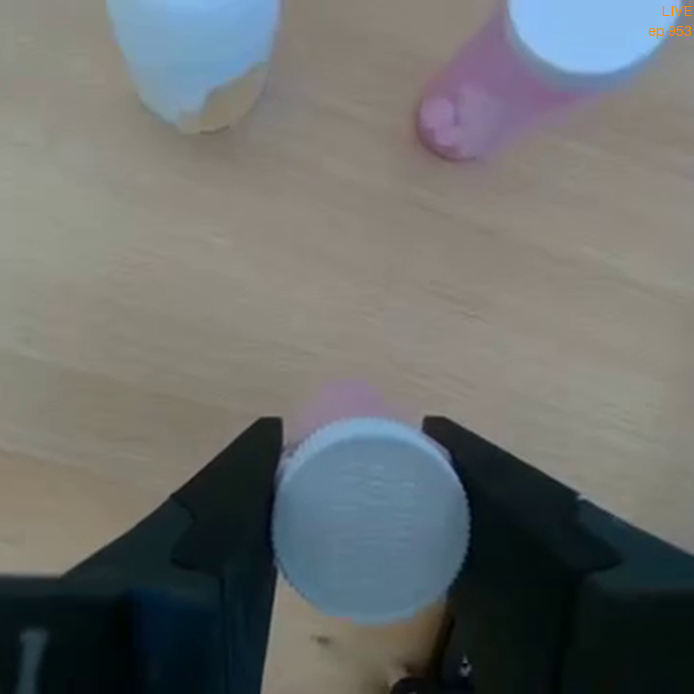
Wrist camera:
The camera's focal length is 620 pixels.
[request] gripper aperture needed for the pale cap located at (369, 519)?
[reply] 25 mm or so.
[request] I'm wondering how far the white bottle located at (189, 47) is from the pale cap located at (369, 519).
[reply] About 87 mm, straight-line.
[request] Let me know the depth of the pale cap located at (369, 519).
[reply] Its depth is about 78 mm.
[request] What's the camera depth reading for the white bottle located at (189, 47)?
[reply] Looks like 112 mm.
